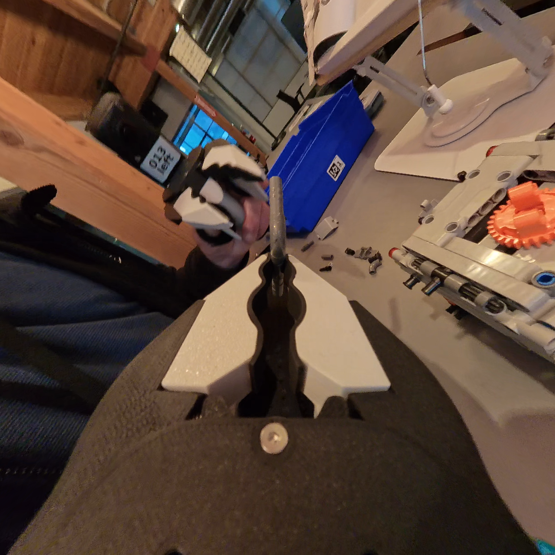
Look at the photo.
camera-to-model near (480, 255) distance: 10.8 cm
estimated depth of the point at (27, 497): 16.3 cm
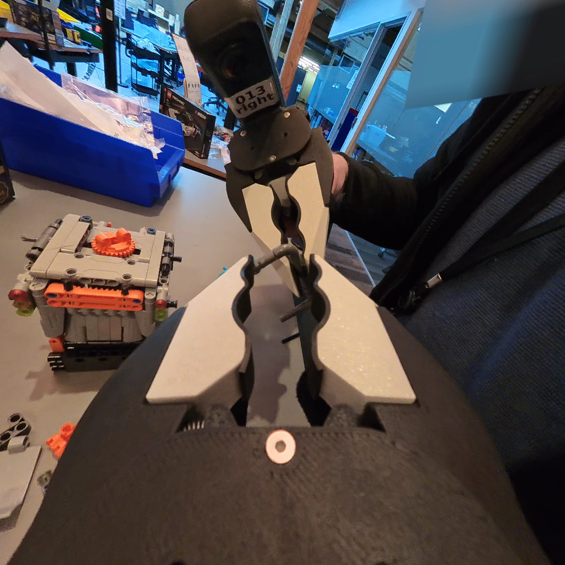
camera-to-point at (445, 115) distance: 277.8 cm
estimated depth of the blue bin near (76, 146): 33.9 cm
